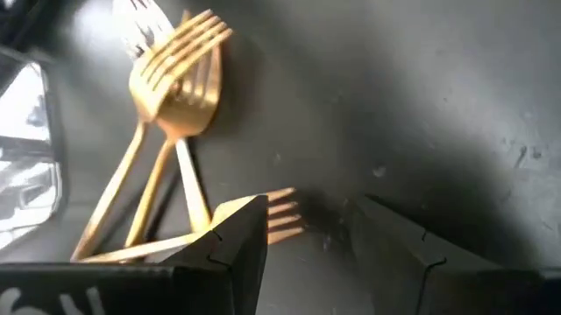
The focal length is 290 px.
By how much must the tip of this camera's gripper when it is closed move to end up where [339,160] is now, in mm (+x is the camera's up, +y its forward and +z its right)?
(18, 7, 13)

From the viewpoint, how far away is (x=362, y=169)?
11.2 centimetres

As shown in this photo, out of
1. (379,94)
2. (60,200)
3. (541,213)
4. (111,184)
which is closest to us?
(541,213)

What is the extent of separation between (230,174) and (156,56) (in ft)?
0.217

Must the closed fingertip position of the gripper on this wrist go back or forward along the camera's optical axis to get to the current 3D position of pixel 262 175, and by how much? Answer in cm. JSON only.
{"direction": "forward", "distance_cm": 2.5}

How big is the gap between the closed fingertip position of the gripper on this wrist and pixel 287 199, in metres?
0.020

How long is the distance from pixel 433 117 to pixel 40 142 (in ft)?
1.003

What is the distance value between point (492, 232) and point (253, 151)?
98mm

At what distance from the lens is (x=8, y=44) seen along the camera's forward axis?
0.254m

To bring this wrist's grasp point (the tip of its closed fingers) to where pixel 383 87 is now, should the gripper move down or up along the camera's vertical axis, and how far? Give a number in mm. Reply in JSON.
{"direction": "up", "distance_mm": 47}

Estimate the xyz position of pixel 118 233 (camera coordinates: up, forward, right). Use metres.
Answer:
(-0.050, 0.187, -0.110)

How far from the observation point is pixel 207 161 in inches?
5.98

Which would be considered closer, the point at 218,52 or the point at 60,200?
the point at 218,52

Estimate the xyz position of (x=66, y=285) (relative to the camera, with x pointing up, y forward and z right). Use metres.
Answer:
(-0.016, 0.035, -0.027)

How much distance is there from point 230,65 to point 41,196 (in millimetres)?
218

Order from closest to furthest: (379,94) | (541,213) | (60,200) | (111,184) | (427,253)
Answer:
(427,253), (541,213), (379,94), (111,184), (60,200)

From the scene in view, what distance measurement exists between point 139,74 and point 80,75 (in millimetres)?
136

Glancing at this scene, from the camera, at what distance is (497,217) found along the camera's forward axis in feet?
0.293

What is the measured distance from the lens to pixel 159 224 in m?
0.167

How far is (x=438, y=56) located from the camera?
0.331 ft

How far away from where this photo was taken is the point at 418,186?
101 millimetres

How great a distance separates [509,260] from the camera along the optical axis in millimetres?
87

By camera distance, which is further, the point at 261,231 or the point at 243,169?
the point at 243,169

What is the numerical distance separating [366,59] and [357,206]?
0.197ft

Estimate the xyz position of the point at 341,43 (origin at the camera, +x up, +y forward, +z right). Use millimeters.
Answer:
(49, 119, 25)

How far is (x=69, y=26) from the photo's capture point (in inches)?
9.47

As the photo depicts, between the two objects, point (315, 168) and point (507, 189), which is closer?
point (507, 189)
